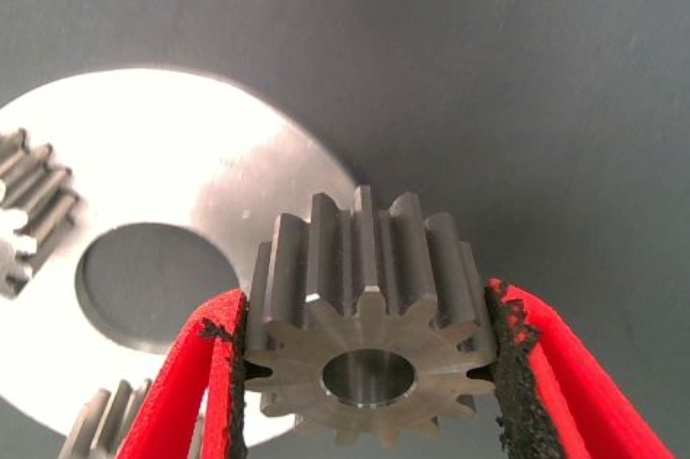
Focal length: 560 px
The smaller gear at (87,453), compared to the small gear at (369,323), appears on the left side in the image.
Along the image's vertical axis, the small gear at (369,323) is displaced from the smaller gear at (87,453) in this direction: up.
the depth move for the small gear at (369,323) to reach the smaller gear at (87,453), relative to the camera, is farther
